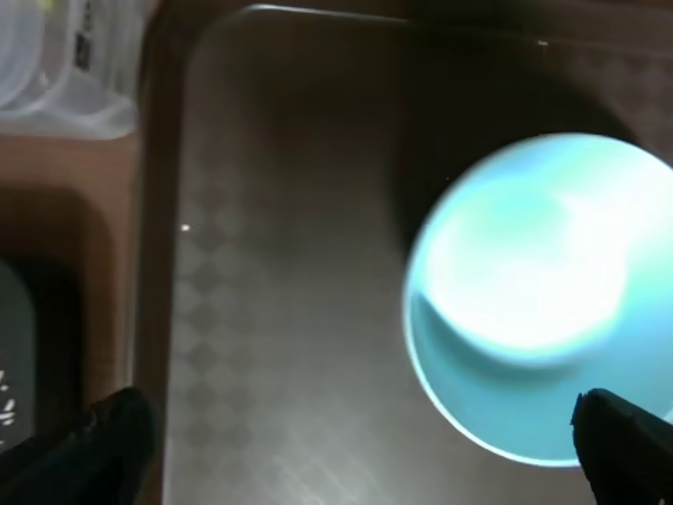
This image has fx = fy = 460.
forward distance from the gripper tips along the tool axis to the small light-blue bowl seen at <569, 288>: 10.9 cm.
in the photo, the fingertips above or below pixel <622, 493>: Above.
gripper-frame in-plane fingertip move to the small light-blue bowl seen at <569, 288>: Right: 9.5 cm / down: 3.4 cm.
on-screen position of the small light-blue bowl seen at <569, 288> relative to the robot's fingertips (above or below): Above.
